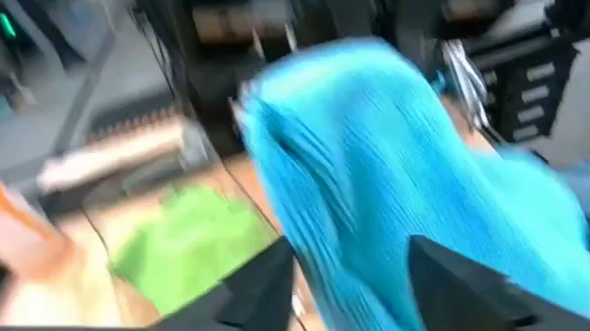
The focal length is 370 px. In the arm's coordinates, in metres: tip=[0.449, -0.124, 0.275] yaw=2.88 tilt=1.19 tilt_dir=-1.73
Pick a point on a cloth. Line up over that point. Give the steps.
Cloth: at (405, 215)
Spot straight below the gripper: (357, 277)
Offset right in the image ~ 0.019 m
Offset up in the image ~ 0.019 m
Image right, in the arm's axes = (cos(yaw), sin(yaw)) = (cos(2.88), sin(2.88)) = (-0.966, 0.259)
Image up, in the arm's axes = (-sin(yaw), cos(yaw)) = (-0.259, -0.966)
Move = offset right * image right + offset up * image up = 0.019 * (-0.966, 0.259) + 0.019 * (-0.259, -0.966) = (-0.023, -0.013) m
Target = tip + move = (0.449, -0.124) + (-0.023, -0.013) = (0.426, -0.137) m
Distance to move = sqrt((-0.023)**2 + (-0.013)**2) = 0.026 m
Lined up before moving (within 0.02 m)? 0.026 >= 0.02, so no
